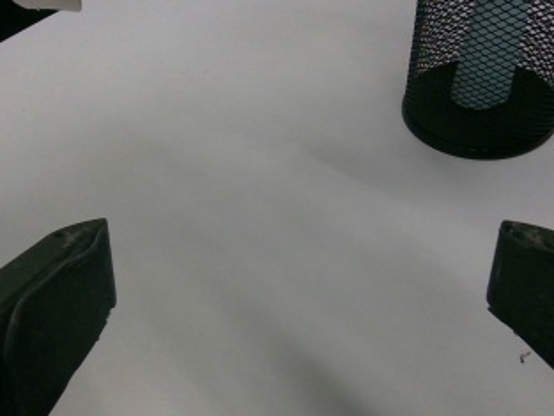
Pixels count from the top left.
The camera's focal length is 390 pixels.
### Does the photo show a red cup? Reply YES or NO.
NO.

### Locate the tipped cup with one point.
No tipped cup in view, so I can't say.

### How far are the point at (399, 195) and the point at (220, 377) from each other? In centimeters, please.
12.5 cm.

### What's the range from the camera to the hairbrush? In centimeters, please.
I don't see the hairbrush anywhere in the frame.

### At which pixel can you see the cup, and how far away, in centimeters?
(528, 101), 19.1 cm

### depth from camera for the point at (455, 137)
In centimeters, please.
20.7 cm.

